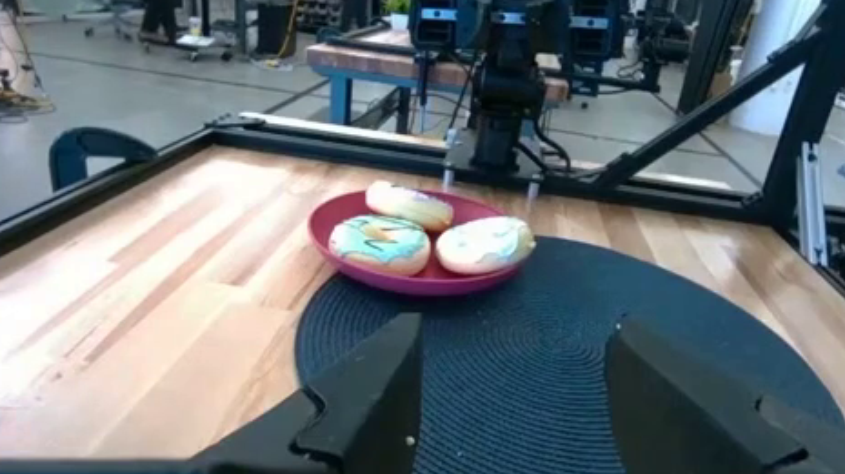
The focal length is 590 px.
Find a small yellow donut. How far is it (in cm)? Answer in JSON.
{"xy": [489, 242], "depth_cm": 49.9}
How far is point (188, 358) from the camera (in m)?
0.379
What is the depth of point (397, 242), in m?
0.498
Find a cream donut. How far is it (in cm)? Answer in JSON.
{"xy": [384, 242], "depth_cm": 49.5}
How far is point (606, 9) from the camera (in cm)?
54.4
